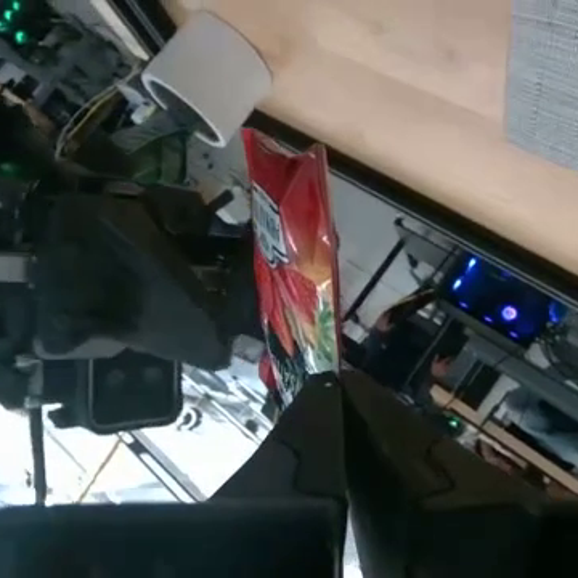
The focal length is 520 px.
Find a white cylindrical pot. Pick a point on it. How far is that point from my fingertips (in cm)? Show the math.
Where the fingertips would meet: pixel (332, 385), depth ≈ 11.0 cm
White cylindrical pot: pixel (206, 77), depth ≈ 43.1 cm
Forward = object depth - fingertip depth = 43.1 - 11.0 = 32.1 cm
Right of the fingertips ≈ -7.4 cm
Down from the fingertips ≈ -19.9 cm
Distance = √(forward² + right² + down²) = √(32.1² + (-7.4)² + (-19.9)²) = 38.5 cm
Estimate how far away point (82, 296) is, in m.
0.177
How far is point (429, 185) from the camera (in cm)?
45.3
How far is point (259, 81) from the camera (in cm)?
45.8
